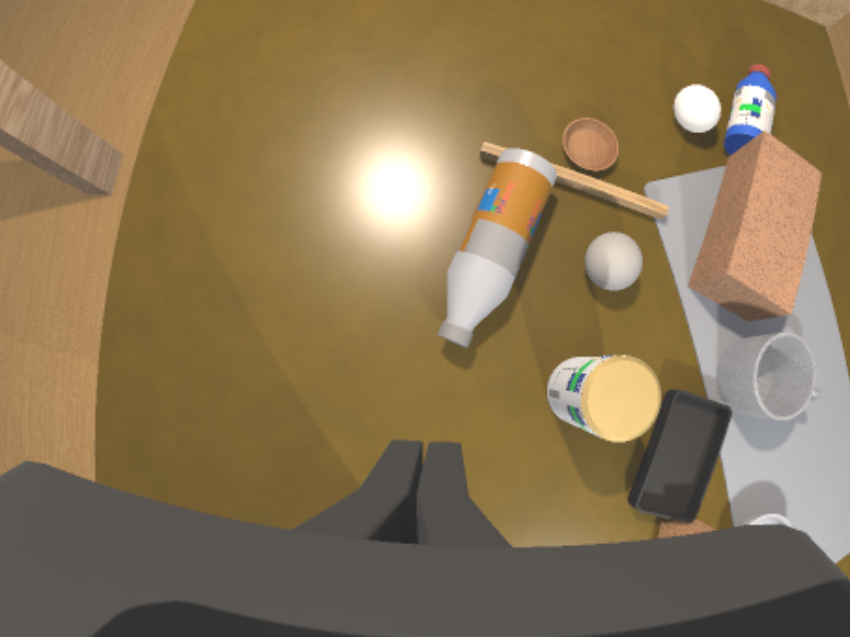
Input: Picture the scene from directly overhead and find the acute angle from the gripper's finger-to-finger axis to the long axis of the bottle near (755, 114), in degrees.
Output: 66
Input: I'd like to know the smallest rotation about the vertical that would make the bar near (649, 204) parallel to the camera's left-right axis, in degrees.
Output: 18
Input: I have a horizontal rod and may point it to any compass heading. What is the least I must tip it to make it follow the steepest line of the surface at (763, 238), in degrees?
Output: 0
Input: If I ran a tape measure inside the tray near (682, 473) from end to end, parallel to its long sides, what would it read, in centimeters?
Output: 12
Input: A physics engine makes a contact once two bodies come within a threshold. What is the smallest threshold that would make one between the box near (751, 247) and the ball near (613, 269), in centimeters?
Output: 7
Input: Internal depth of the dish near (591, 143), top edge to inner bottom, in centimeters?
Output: 1
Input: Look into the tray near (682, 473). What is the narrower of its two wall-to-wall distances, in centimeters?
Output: 7
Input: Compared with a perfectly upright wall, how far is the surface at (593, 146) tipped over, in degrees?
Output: 90
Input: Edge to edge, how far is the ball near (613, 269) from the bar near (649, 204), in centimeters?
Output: 4
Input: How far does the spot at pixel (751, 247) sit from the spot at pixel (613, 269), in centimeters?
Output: 14
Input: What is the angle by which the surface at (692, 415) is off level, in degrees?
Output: 0
